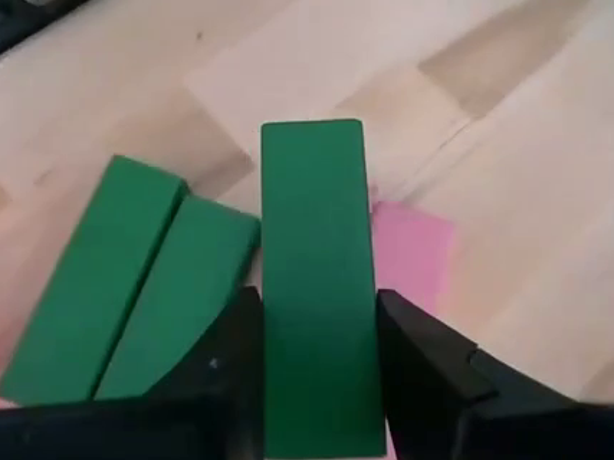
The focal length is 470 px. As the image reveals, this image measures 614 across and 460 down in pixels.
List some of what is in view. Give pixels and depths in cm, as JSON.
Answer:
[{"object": "green block", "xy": [317, 259], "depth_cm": 9.8}, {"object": "pink block", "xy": [414, 242], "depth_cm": 14.7}]

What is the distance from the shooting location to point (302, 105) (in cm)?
16.7

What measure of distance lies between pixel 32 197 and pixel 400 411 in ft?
0.44

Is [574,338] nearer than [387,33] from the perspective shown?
Yes

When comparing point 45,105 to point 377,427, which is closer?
point 377,427

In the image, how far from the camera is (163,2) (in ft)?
0.58

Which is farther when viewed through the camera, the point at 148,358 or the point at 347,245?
the point at 148,358

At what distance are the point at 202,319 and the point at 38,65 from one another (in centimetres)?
11.6

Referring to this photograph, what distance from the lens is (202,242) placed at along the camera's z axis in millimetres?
134

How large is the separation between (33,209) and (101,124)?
0.04m

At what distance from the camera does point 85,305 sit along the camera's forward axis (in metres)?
0.13

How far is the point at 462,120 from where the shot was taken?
0.17 metres

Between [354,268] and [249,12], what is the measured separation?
0.13m

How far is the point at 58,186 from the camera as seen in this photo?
153 millimetres

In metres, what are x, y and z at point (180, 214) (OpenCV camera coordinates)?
(-0.037, -0.004, 0.136)

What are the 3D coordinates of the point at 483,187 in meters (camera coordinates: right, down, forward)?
(0.060, -0.014, 0.160)

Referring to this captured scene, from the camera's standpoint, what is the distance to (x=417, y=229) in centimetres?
14.9

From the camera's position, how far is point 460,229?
0.510ft
